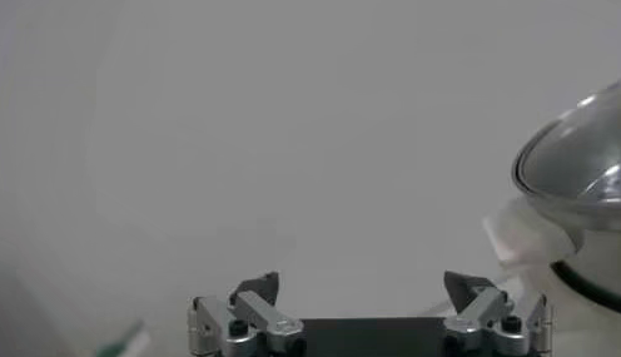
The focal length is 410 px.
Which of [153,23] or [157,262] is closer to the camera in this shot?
[153,23]

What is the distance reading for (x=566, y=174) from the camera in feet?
1.151

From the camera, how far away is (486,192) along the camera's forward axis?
579 mm

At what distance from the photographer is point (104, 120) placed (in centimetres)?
64.7

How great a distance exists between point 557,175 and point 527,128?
0.230 m

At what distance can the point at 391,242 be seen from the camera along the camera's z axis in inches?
24.25

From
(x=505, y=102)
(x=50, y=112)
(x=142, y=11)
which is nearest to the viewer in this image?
(x=505, y=102)

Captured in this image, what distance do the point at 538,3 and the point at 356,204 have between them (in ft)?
1.189

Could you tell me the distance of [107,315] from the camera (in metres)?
0.717

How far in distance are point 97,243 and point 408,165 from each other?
1.691 ft

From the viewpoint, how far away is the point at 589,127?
366 millimetres

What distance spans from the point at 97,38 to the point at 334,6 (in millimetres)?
350

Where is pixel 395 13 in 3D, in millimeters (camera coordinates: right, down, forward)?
(114, -220, 548)

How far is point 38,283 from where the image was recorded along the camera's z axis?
0.726m

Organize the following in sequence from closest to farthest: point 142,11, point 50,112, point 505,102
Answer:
1. point 505,102
2. point 142,11
3. point 50,112

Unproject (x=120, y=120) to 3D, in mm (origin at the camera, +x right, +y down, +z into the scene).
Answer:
(-285, -86, 642)

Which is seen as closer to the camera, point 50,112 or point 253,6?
point 253,6

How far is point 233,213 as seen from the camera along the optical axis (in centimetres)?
64.4

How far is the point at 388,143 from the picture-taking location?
58.5 centimetres

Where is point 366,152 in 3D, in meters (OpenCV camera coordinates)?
(0.081, -0.038, 0.593)

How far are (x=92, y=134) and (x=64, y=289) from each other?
27.6 centimetres

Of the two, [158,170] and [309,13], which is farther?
[158,170]

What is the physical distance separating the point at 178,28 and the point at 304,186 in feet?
0.941
